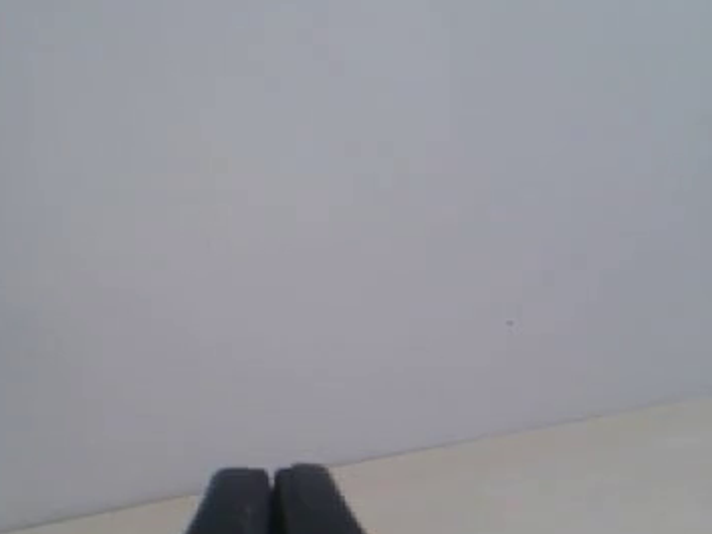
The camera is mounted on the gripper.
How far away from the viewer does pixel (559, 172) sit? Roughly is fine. 25 inches.
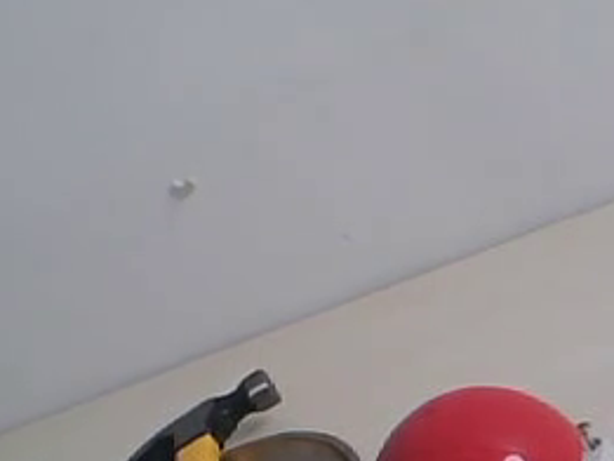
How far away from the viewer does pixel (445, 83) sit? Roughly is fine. 26 inches.
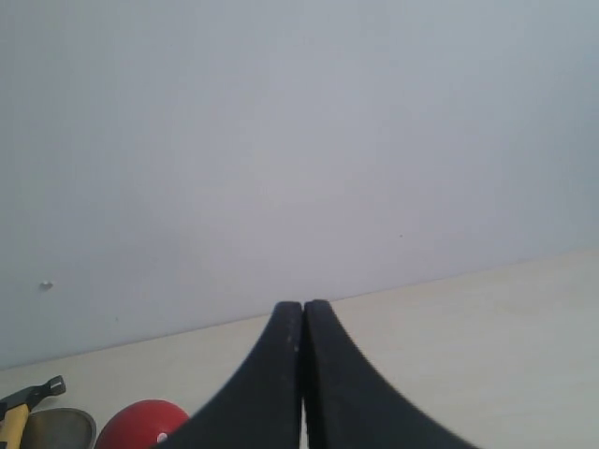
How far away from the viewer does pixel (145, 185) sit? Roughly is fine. 25 inches.
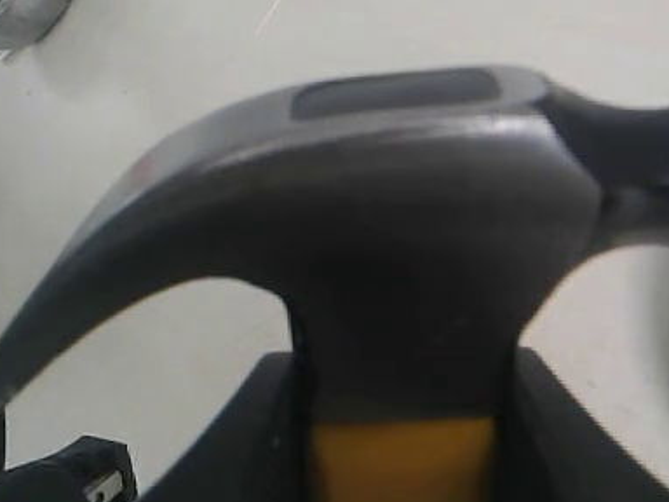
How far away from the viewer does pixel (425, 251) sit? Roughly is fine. 3 inches.
